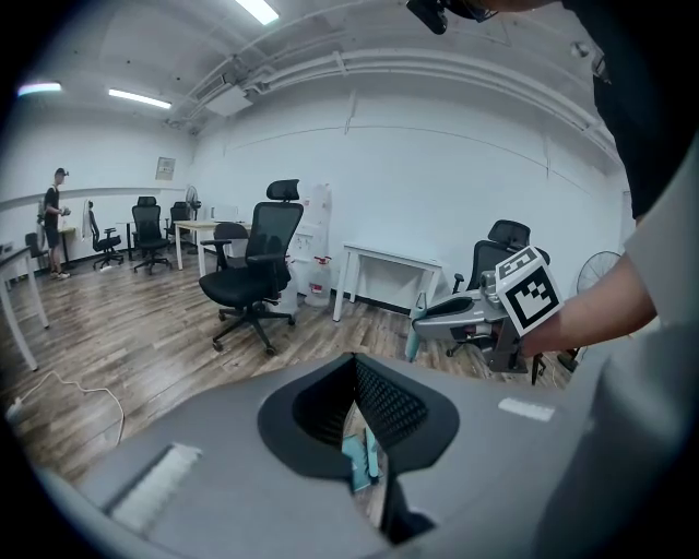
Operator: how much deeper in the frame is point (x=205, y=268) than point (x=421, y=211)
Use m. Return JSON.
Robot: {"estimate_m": 0.61}
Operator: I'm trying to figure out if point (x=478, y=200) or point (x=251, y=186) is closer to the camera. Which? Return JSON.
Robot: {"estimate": "point (x=478, y=200)"}
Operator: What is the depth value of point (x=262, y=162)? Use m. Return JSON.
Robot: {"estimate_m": 2.05}
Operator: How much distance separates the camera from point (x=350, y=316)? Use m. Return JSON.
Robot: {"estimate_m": 1.72}
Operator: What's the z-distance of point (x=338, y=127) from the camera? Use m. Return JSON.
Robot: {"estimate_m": 1.63}
